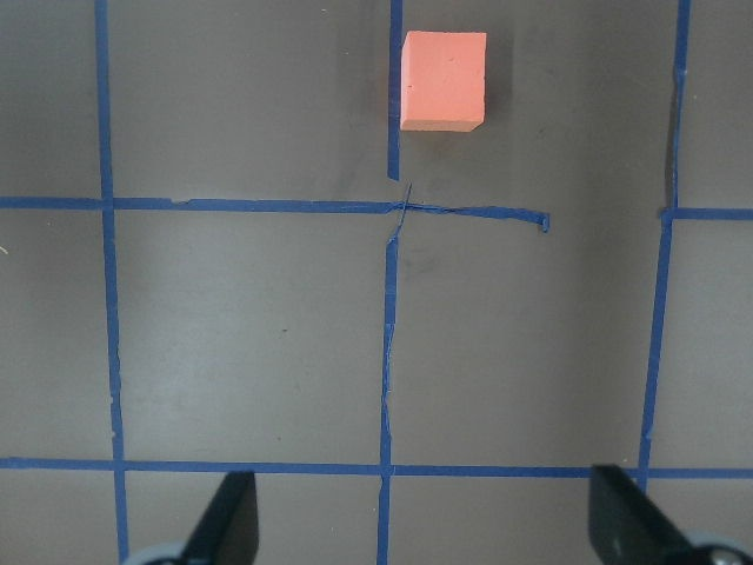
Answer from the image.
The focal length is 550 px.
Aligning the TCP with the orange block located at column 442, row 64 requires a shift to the right.
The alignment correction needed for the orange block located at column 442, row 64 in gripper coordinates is 3 centimeters right and 19 centimeters up.
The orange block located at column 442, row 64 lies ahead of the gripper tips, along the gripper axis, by 26 centimeters.
